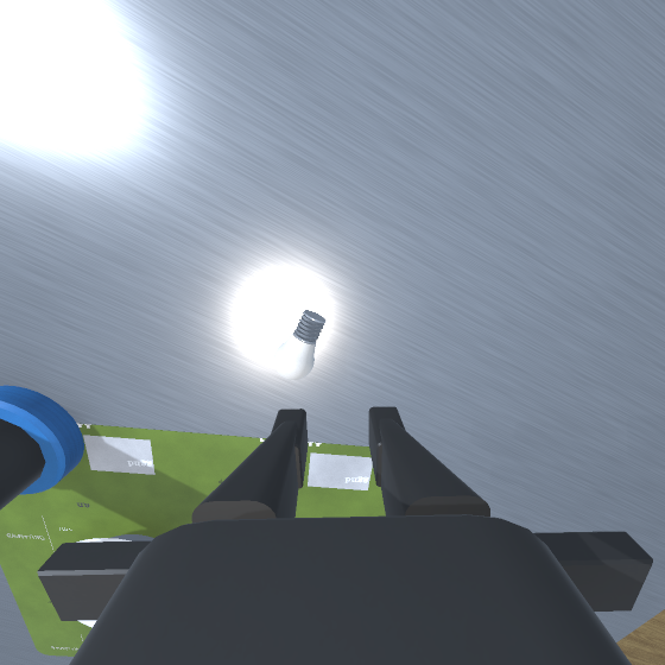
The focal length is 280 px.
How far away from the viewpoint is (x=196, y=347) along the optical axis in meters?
0.20

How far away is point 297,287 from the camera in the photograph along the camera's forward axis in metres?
0.19

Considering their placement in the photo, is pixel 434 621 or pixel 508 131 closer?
pixel 434 621

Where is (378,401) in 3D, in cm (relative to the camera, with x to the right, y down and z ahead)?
(3.6, 5.5, 21.8)

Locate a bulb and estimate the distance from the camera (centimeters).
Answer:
(299, 347), 17.8 centimeters

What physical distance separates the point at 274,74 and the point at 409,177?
92 millimetres

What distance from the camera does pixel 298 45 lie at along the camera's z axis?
0.15 meters

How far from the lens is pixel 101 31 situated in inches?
5.69

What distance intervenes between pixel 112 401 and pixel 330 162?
0.24 meters

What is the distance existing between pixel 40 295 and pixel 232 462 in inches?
7.23

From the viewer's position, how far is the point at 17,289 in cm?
18.8

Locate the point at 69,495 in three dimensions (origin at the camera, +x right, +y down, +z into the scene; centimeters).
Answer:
(-23.5, 14.6, 24.8)

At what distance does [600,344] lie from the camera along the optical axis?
0.20m

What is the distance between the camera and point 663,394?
0.22 metres

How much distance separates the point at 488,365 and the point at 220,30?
26.1 centimetres

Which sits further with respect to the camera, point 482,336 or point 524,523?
point 524,523

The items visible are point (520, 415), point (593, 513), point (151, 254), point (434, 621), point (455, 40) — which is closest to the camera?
point (434, 621)

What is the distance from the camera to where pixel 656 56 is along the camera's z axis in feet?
0.49
